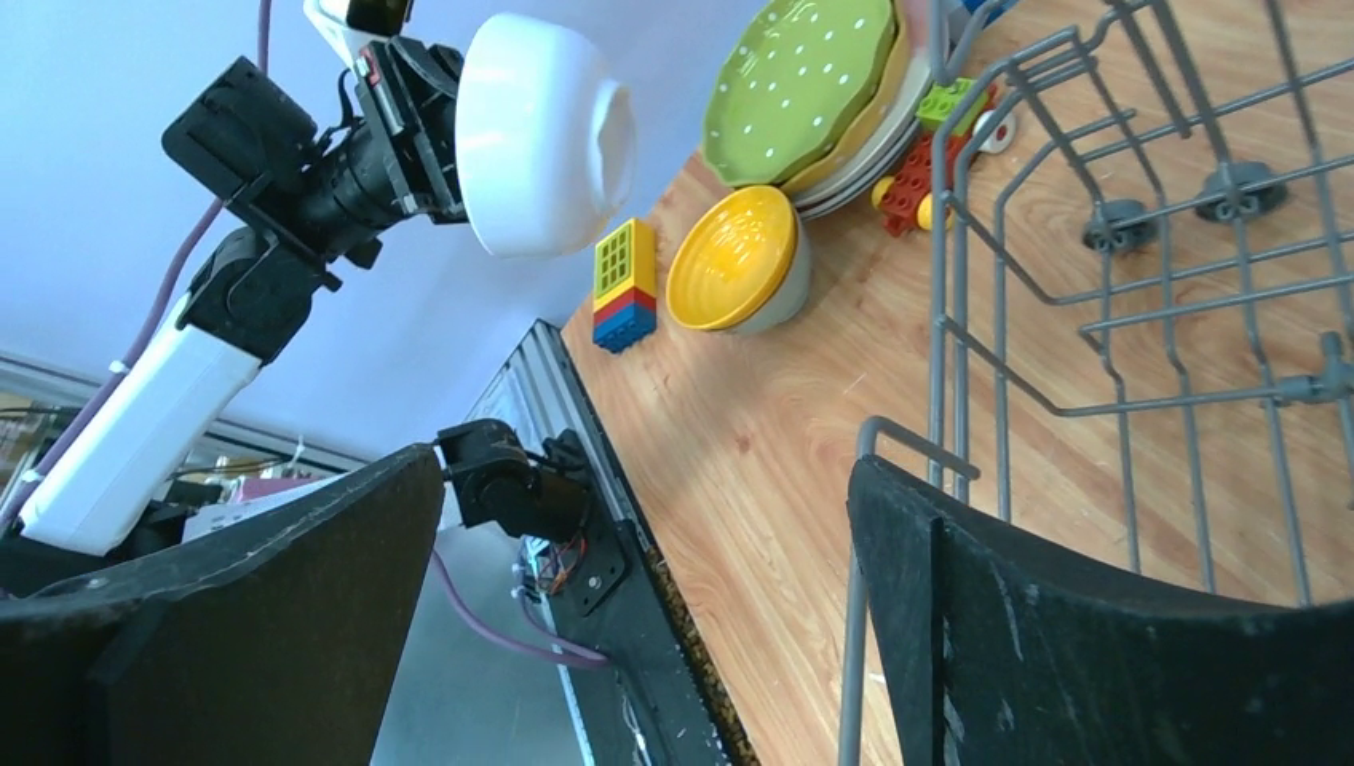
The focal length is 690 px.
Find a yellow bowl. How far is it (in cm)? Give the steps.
Pixel: (730, 262)
Edge pixels: (683, 326), (783, 194)
Apparent span = √((783 - 683)² + (326 - 194)²) = 166 px
True span ≈ 12.5 cm
Depth = focal length × true span / apparent span = 690 × 12.5 / 166 = 52.0 cm
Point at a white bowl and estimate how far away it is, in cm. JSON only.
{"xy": [543, 104], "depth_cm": 27.4}
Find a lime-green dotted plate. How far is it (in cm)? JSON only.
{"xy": [797, 83], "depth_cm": 55.3}
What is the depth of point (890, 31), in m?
0.482
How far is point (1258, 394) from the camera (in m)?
0.289
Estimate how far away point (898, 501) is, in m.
0.115
